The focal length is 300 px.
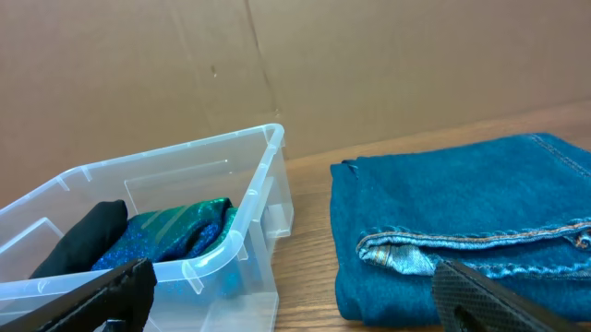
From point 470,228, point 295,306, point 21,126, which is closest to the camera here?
point 470,228

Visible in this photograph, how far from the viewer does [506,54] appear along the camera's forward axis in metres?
0.536

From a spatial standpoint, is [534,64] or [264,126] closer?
[264,126]

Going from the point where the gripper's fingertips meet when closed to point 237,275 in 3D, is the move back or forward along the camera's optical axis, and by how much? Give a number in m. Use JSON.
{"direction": "forward", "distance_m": 0.141}

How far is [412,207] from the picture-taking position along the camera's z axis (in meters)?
0.310

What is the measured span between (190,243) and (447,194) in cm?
30.2

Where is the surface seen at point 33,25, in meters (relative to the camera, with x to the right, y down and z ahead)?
(-0.503, -0.271, 0.577)

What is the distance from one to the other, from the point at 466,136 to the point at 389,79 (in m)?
0.175

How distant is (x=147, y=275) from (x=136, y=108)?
2.081ft

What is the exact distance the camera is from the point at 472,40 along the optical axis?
53.0 cm

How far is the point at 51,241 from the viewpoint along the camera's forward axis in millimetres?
441

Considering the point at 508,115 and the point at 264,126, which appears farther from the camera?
the point at 508,115

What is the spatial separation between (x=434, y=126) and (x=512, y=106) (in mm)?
146

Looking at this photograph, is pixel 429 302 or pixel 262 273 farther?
pixel 262 273

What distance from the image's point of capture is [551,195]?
286 mm

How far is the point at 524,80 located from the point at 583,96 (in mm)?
113

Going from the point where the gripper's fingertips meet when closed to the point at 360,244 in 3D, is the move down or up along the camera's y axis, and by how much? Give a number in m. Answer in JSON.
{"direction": "down", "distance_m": 0.036}

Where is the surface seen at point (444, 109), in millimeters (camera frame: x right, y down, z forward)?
(297, -109, 584)

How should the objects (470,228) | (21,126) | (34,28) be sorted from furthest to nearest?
(21,126) > (34,28) > (470,228)

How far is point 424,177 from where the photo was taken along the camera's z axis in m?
0.364

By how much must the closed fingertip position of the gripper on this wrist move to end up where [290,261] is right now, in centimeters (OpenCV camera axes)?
(-0.3, 8.5, 27.6)

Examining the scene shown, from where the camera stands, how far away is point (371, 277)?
0.844ft

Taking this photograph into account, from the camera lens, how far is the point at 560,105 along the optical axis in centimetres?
55.2

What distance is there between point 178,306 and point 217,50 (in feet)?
1.558

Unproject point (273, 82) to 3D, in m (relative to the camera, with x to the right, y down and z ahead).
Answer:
(-0.037, -0.162, 0.591)

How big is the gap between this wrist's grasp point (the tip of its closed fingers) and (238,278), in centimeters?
16.2

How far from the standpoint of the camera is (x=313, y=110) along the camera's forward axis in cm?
60.8
